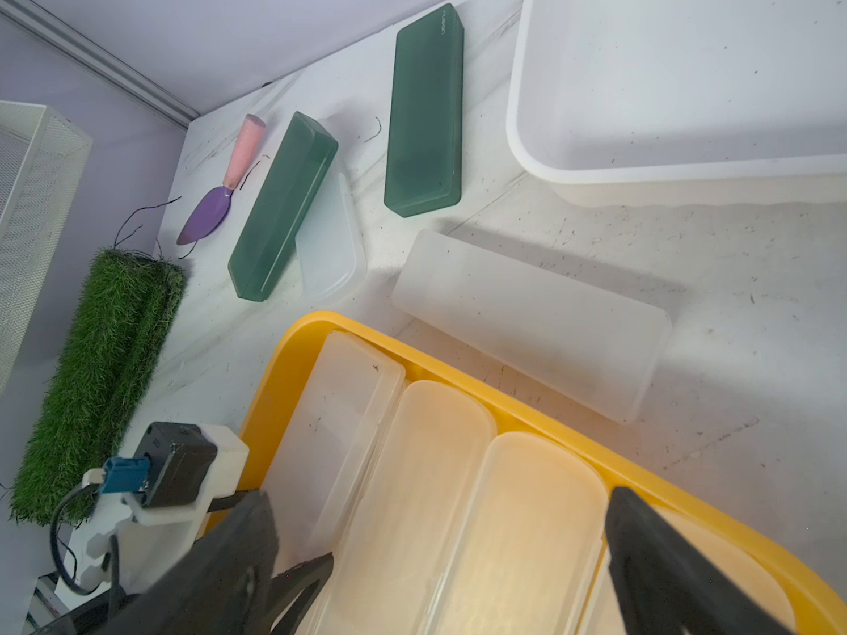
In a selfie-style mirrored version of this photo, is the purple trowel on the left side? no
Would someone who claims the purple trowel lies right of the image centre be mistaken? yes
